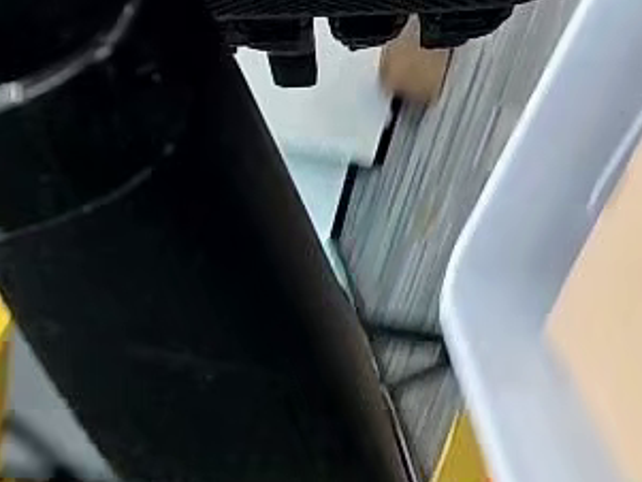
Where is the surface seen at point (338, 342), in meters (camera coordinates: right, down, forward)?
(0.003, 0.015, 0.102)

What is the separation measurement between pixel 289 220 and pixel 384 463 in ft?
0.195

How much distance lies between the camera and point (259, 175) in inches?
3.22

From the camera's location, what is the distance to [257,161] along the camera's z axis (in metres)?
0.081

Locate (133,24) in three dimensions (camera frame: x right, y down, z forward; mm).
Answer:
(-20, -23, 65)

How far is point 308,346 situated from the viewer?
9.5 centimetres

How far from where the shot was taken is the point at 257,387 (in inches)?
3.66

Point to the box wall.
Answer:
[544, 387]

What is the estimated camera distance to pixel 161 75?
0.223 feet

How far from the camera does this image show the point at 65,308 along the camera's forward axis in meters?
0.080

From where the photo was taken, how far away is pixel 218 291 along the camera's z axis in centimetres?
8.1

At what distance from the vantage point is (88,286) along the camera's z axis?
0.255 ft

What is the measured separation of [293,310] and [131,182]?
0.103ft
